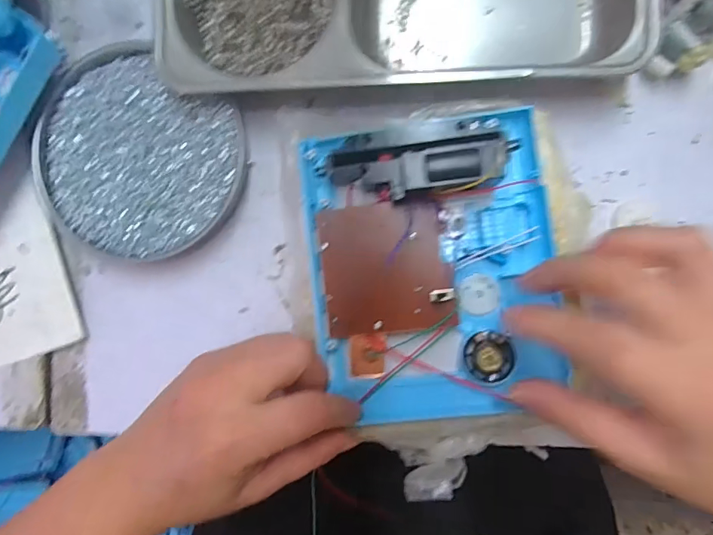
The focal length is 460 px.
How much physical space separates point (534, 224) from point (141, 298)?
0.26 meters

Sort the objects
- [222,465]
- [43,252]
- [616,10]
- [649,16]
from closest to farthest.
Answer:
[222,465] < [649,16] < [616,10] < [43,252]

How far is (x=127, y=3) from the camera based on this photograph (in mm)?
316

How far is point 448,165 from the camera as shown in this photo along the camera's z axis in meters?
0.23

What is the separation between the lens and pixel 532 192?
0.25 metres

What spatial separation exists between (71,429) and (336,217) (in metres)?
0.24

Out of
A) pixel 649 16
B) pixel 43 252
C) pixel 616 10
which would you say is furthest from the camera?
pixel 43 252

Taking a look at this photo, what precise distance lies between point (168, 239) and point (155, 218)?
0.02 m

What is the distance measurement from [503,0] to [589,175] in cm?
12.4

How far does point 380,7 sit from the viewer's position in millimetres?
291

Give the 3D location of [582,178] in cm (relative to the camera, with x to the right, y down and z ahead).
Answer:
(14.1, -5.6, 28.8)

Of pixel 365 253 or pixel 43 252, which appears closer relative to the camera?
pixel 365 253

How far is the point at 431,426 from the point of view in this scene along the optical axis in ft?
0.87

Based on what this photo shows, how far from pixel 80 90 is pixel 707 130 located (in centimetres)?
39.5

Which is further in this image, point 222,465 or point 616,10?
point 616,10

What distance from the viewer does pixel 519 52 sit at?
0.951ft

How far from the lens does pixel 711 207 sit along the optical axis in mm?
279

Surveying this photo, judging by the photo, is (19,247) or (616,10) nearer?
(616,10)

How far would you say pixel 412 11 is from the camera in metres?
0.29

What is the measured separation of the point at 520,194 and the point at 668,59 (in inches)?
4.72

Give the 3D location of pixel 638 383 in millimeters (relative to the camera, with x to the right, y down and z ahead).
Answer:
(108, 45, 177)

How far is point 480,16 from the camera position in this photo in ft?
0.97

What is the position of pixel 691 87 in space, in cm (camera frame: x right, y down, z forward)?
(20.4, -10.9, 28.1)
